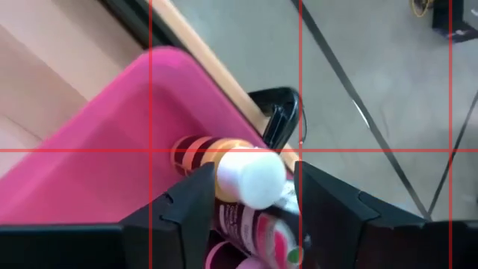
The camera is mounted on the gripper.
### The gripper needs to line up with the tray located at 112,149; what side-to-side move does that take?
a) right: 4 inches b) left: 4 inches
b

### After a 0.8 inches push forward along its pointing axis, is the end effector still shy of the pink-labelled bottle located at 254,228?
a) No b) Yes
a

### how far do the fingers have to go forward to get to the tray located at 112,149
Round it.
2 inches

